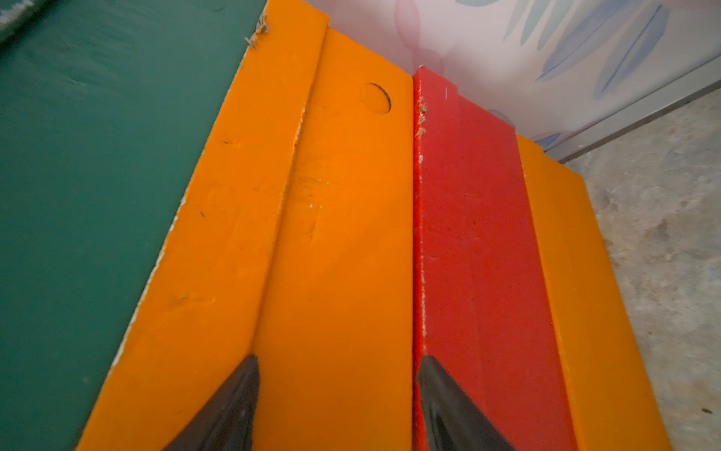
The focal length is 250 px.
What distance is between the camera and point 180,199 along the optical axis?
10.9cm

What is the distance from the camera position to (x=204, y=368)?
8.8 cm

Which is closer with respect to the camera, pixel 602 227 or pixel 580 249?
pixel 580 249

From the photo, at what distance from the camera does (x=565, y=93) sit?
0.906 ft

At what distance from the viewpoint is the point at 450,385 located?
76 millimetres

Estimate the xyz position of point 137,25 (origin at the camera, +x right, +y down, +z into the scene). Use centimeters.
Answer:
(-10.3, -9.3, 12.5)

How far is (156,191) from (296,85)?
0.090 m

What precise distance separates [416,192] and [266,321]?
11.3 cm

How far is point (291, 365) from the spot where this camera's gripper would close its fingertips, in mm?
24

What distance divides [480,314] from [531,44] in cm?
25.0

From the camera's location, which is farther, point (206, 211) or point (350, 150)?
point (350, 150)

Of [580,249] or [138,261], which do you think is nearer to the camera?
[138,261]

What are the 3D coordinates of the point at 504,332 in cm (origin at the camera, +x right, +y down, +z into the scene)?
(9.8, 6.1, 15.5)

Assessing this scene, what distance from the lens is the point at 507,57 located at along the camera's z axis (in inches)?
9.98

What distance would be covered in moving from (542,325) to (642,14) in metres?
0.258

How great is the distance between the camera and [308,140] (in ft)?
0.466

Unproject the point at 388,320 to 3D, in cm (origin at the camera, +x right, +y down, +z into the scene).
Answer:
(2.2, 4.5, 13.0)

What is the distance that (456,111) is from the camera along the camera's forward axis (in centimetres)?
20.2

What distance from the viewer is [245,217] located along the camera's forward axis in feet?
0.363

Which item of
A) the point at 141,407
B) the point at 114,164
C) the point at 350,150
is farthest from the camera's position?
the point at 350,150

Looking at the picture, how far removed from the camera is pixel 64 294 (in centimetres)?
8.7

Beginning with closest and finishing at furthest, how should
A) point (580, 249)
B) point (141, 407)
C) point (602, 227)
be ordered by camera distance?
point (141, 407), point (580, 249), point (602, 227)

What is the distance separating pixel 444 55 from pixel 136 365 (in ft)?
1.056

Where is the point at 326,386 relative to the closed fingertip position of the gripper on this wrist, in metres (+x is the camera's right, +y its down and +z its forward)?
(-0.008, 0.013, 0.012)

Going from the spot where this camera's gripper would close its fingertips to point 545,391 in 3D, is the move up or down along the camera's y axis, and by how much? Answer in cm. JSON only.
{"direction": "down", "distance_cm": 4.3}

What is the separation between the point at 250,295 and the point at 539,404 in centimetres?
17.5

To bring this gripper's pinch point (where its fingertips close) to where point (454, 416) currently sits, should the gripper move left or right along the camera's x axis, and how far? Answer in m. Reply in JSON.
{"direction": "right", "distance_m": 0.029}
